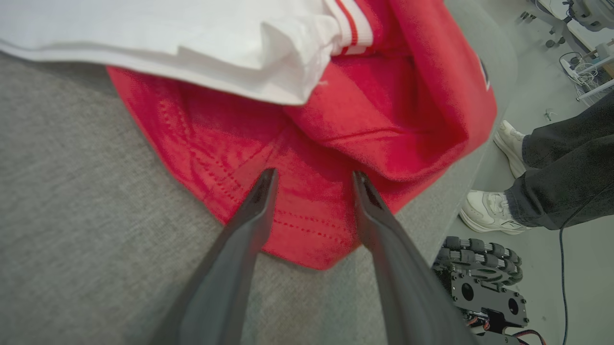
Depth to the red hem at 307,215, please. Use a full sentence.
The red hem at 307,215 lies at roughly 10.0 centimetres from the camera.
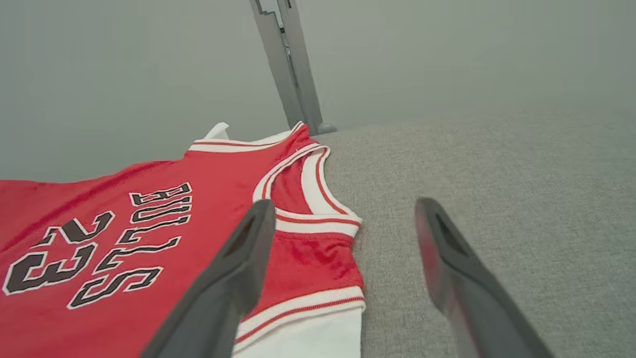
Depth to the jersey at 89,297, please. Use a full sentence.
The jersey at 89,297 lies at roughly 25.8 centimetres from the camera.
